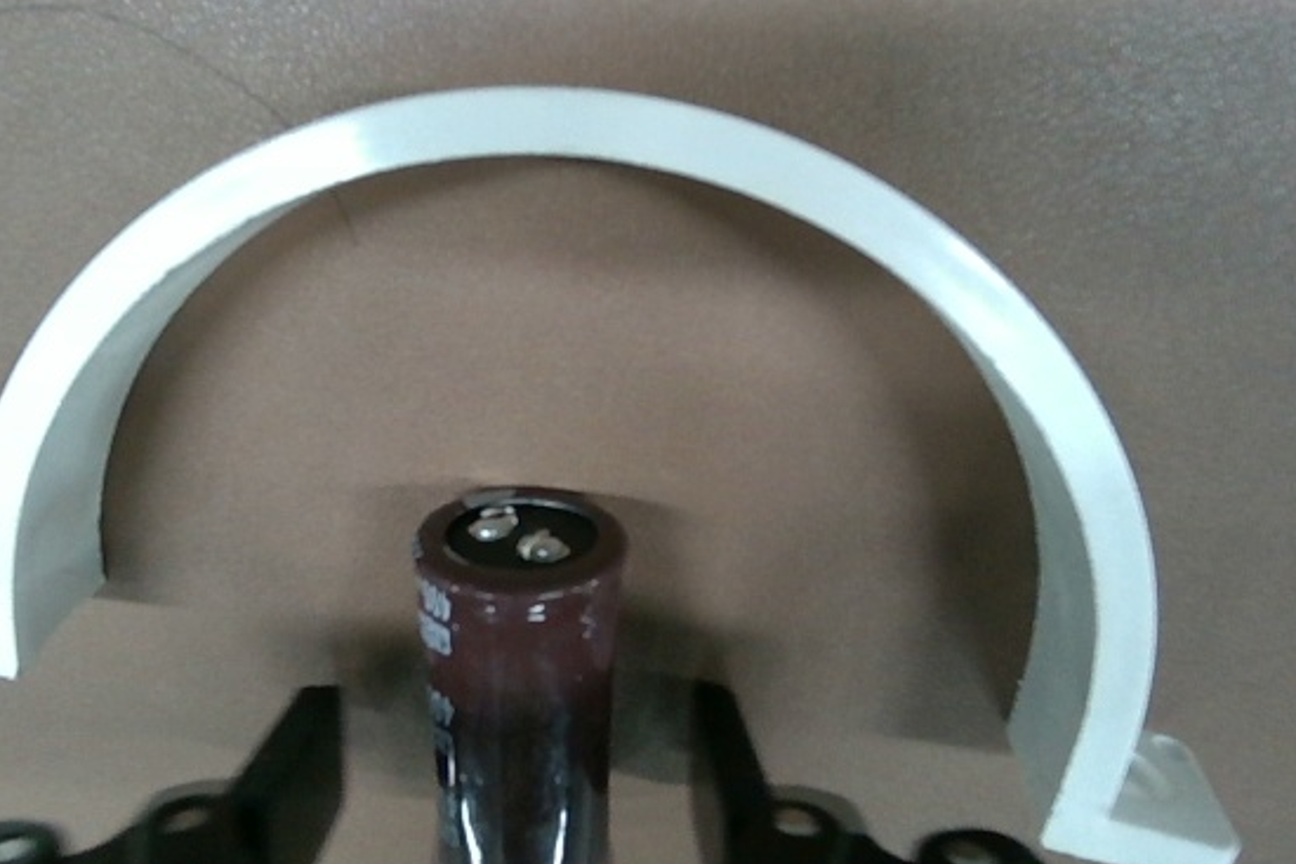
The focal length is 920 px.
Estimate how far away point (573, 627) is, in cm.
12.1
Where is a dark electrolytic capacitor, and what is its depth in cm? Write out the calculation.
Position in the image: (519, 561)
Endpoints: (432, 712), (609, 712)
Apparent size = 609 - 432 = 177 px
Actual size ≈ 2.5 cm
Distance = focal length · actual size / apparent size = 920 · 2.5 / 177 = 13.0 cm
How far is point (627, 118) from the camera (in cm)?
9.7
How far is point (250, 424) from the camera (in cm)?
14.0
